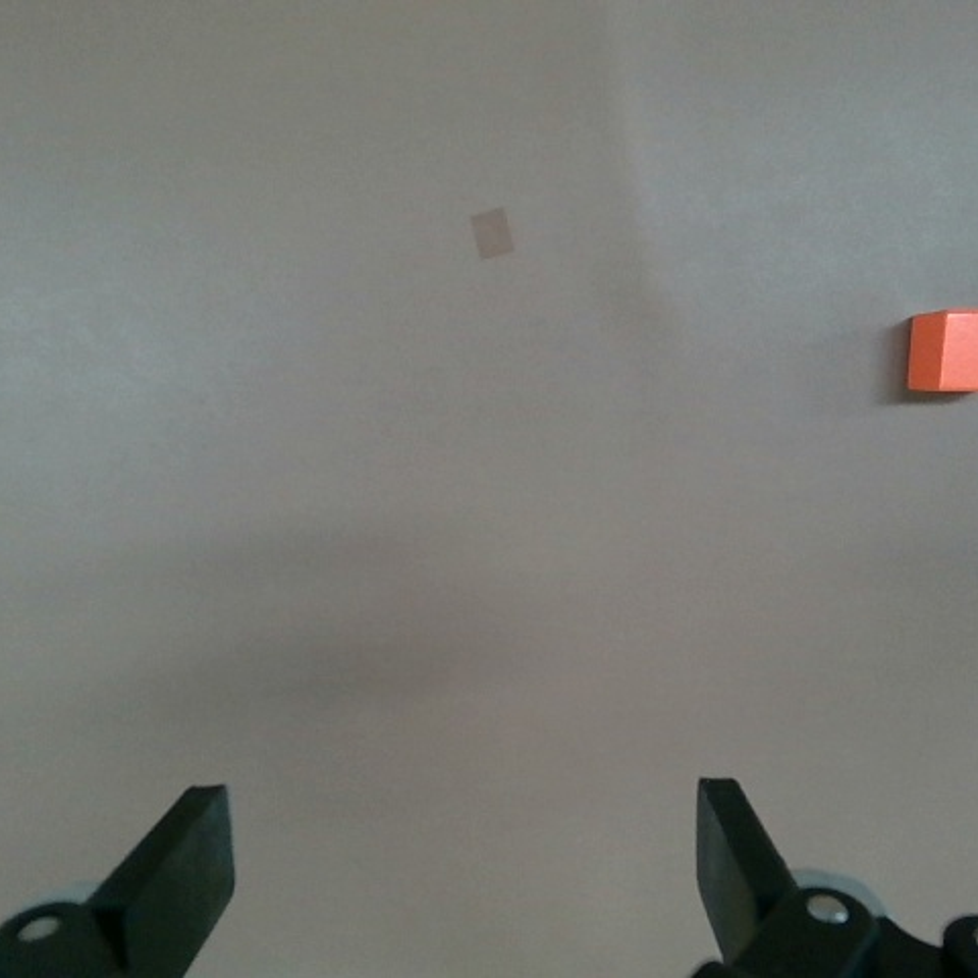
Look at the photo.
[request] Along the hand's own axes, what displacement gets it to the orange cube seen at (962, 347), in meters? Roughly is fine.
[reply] right: 0.28 meters, up: 0.13 meters, forward: 0.33 meters
